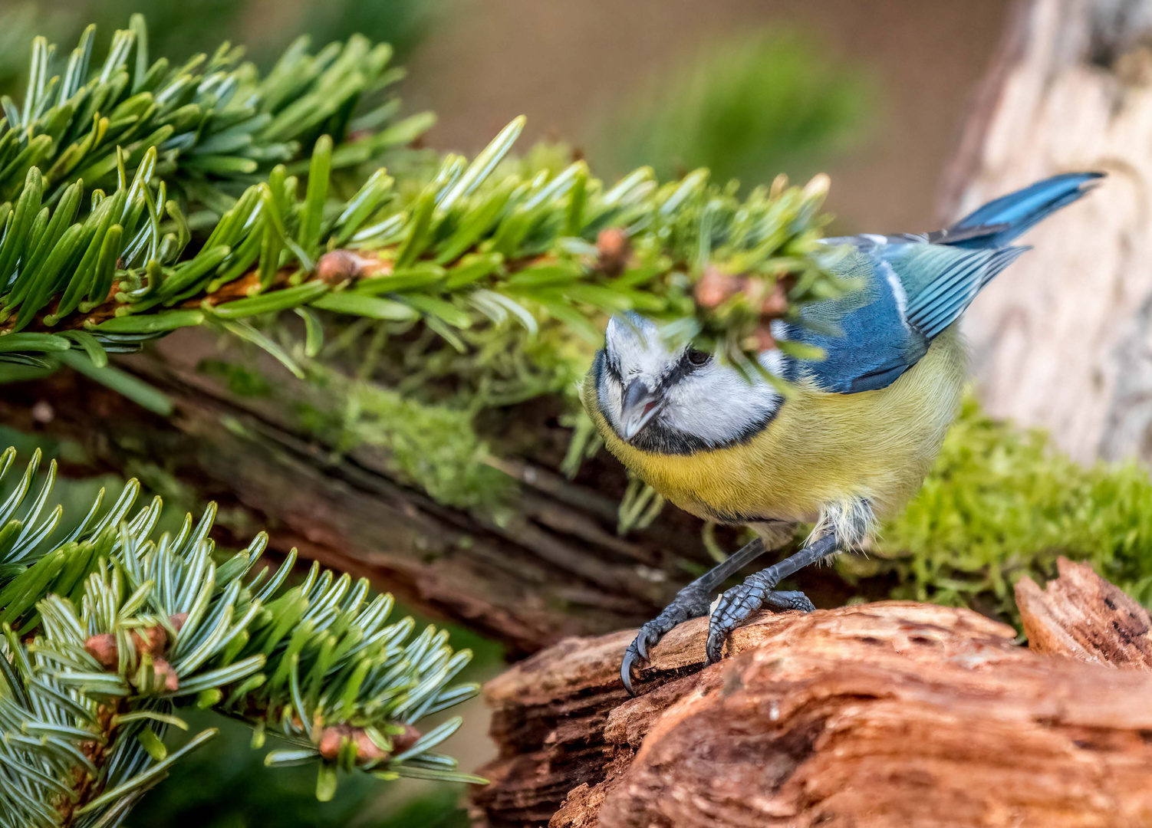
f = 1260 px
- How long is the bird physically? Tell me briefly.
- Estimated 0.112 meters.
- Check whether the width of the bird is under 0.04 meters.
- nope
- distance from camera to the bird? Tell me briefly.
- I'd estimate 0.205 meters.
